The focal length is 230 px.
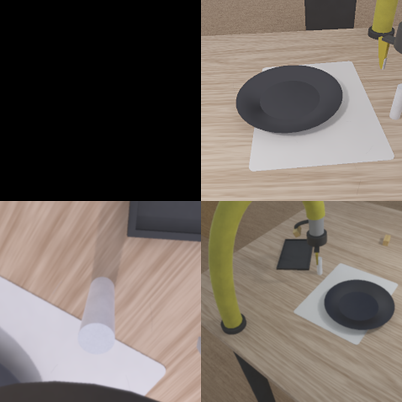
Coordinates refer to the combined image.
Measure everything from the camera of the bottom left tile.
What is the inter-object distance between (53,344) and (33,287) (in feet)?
0.200

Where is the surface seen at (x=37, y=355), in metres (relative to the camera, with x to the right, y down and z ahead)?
(-0.064, 0.055, 0.239)

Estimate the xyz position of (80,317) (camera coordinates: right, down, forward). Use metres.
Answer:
(-0.019, 0.015, 0.219)

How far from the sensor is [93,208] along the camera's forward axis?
0.585 feet

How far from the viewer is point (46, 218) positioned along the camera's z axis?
183 mm

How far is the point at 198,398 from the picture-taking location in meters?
0.256

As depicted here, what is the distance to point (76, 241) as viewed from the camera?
0.190 metres

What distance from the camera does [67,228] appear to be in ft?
0.609

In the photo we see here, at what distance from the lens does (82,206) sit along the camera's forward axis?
178 mm

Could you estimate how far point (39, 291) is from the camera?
8.26 inches

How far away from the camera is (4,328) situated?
0.744 feet

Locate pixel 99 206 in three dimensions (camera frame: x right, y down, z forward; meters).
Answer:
(-0.001, -0.073, 0.177)

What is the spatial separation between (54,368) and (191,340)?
0.473ft

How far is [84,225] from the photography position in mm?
184
